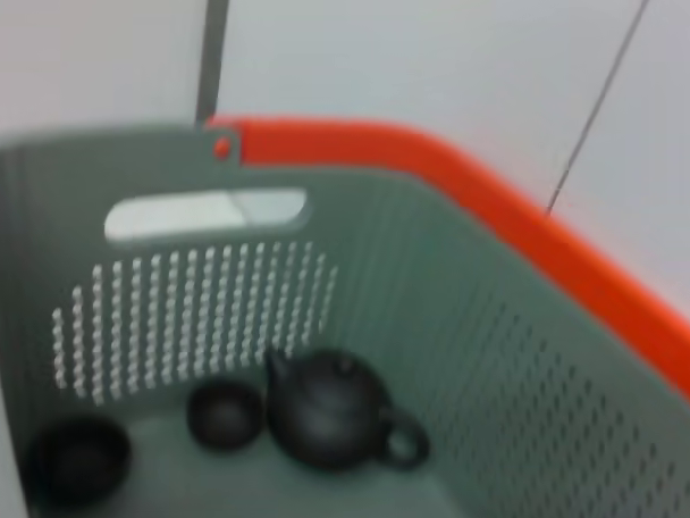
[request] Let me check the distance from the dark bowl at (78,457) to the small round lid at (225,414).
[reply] I get 8.5 cm.
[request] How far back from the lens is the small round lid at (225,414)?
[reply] Maybe 42.7 cm.
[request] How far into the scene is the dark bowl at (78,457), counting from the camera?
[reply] Somewhere near 38.6 cm.
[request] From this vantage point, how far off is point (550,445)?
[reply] It's 35.3 cm away.
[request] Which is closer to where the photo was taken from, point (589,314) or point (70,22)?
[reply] Should be point (589,314).
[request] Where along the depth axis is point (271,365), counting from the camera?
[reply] I'd estimate 43.7 cm.
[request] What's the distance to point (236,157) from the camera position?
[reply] It's 35.6 cm away.
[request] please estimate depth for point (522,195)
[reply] 37.5 cm.
